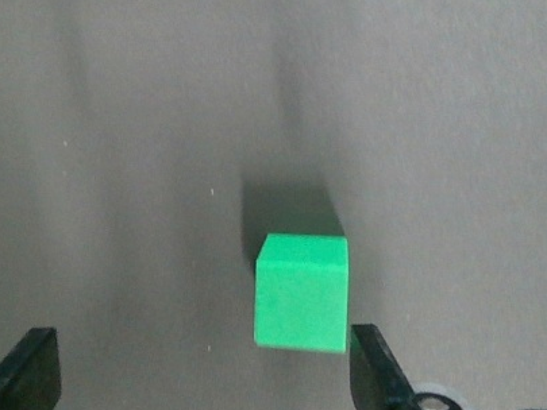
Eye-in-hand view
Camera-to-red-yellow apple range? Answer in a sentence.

The camera can't see the red-yellow apple from here.

